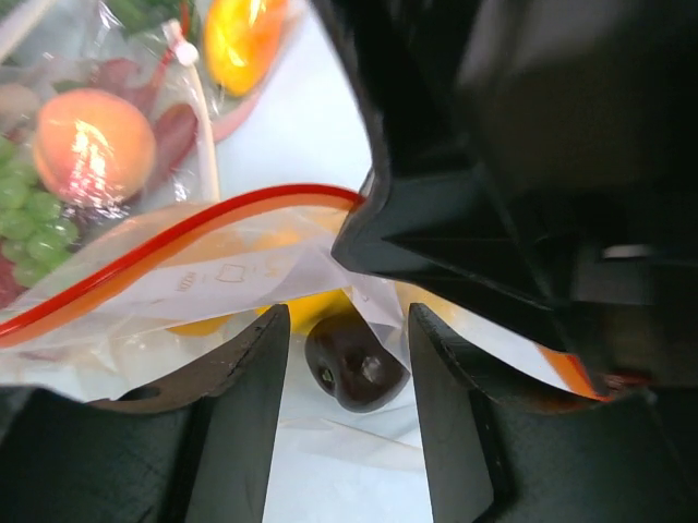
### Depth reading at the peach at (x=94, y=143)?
Approx. 0.27m.

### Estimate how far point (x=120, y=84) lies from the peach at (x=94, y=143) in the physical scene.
Approx. 0.08m.

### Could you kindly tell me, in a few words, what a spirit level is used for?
Checking that surfaces are level

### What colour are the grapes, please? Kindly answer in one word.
Green

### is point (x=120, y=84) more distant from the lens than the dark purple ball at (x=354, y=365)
Yes.

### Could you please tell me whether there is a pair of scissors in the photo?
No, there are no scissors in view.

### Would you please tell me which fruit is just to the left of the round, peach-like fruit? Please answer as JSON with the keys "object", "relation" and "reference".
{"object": "bunch of grapes", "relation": "next to", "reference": "round, peach-like fruit"}

